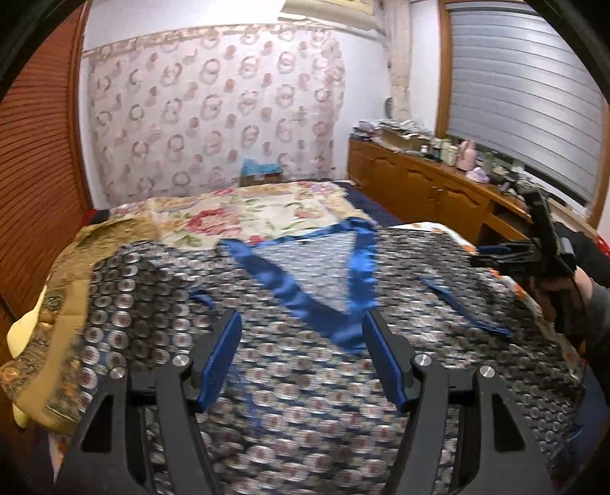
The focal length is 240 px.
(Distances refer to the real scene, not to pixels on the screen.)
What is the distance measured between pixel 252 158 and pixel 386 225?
53.19 inches

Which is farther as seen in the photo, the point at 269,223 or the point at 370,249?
the point at 269,223

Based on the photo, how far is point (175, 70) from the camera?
1188 mm

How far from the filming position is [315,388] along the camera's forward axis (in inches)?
6.75

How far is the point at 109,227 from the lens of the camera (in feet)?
0.80

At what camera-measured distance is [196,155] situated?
1.66 meters

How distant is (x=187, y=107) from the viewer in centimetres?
141.8

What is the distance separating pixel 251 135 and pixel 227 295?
1849 mm

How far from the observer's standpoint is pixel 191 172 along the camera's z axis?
1712 millimetres

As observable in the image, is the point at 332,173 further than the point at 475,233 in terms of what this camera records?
Yes

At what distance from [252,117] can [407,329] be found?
1956mm

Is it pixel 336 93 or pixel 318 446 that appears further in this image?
pixel 336 93

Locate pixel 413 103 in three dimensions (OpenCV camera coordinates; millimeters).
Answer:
(995, -1345, 1621)

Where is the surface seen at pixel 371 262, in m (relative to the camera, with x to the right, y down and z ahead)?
(0.094, 0.014, 0.312)

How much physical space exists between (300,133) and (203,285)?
1940mm

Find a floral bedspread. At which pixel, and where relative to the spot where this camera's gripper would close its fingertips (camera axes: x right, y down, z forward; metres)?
[244,217], offset (-0.265, -0.196, 0.908)

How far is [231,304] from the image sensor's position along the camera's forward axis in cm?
24.7

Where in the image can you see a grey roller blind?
[525,114]

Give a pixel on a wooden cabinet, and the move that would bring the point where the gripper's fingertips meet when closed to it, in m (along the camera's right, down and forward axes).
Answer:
(419, 187), offset (0.808, -0.487, 1.300)

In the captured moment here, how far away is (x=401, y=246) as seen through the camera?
34.3 cm
